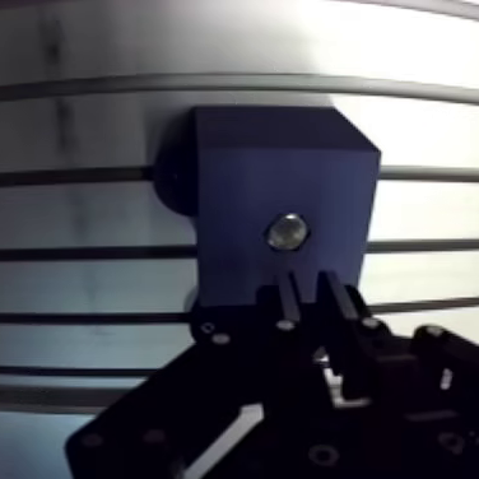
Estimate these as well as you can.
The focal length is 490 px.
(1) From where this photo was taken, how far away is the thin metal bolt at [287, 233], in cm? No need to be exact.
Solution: About 21 cm
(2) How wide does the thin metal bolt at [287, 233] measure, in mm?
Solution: About 17 mm
